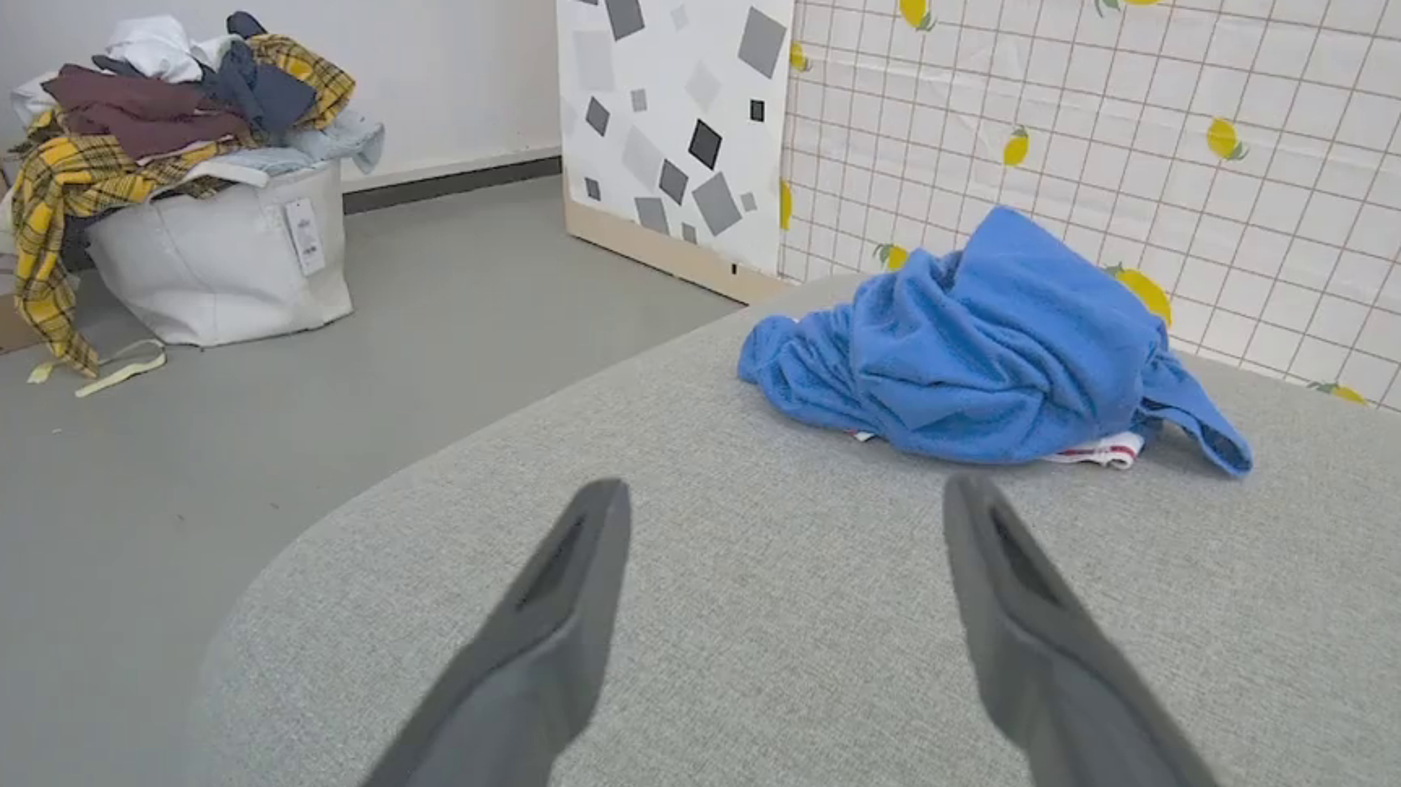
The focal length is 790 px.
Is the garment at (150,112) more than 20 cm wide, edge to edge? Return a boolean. False
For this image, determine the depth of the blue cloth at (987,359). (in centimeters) Depth: 33 cm.
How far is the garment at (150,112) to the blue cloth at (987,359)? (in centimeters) The distance is about 118 cm.
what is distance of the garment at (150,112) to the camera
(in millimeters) It's about 1000 mm away.
